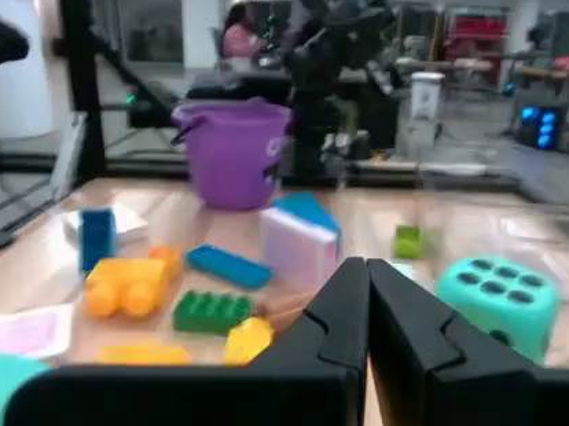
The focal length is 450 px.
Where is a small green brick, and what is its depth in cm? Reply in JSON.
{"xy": [209, 312], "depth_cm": 37.7}
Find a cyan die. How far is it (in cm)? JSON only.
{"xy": [499, 293], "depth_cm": 32.5}
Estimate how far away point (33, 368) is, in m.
0.224
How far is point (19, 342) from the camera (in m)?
0.329
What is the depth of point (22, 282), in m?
0.438
